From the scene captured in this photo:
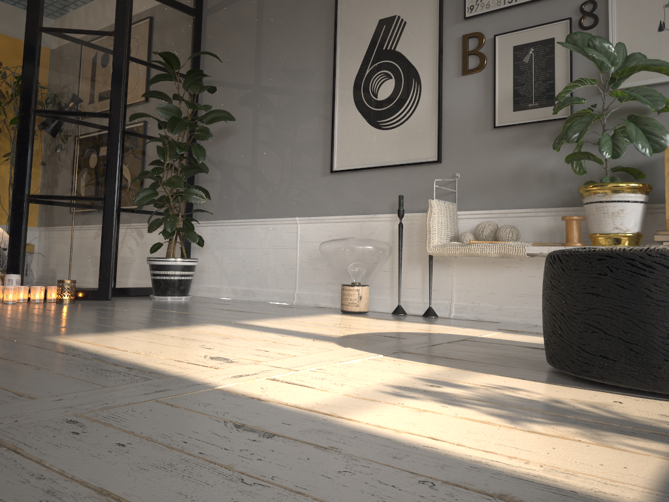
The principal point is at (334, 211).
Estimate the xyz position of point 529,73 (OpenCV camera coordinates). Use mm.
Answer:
(1040, -735, 3083)

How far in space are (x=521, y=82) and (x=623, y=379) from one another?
211cm

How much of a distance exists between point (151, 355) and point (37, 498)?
105 cm

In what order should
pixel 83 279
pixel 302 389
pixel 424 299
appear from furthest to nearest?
pixel 83 279 > pixel 424 299 > pixel 302 389

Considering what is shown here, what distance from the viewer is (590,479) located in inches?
31.0

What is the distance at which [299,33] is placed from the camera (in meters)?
4.19

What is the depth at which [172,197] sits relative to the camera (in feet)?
13.5

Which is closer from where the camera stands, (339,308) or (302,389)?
(302,389)

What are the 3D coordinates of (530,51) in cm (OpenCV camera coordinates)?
(105, -86, 309)

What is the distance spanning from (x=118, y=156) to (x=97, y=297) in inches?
36.1

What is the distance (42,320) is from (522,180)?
2439 mm

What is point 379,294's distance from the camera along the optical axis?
357cm

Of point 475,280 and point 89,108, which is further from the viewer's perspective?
point 89,108

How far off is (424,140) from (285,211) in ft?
3.90

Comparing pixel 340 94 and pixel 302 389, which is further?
pixel 340 94

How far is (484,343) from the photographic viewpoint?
218 centimetres

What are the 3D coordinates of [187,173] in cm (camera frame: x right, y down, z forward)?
(-111, -29, 436)

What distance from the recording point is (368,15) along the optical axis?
379cm

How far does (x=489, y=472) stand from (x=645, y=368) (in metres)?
0.69

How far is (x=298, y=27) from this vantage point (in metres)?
4.20

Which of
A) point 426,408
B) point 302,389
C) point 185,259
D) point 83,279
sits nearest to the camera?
point 426,408

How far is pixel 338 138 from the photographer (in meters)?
3.85

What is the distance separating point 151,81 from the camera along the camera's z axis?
4181mm
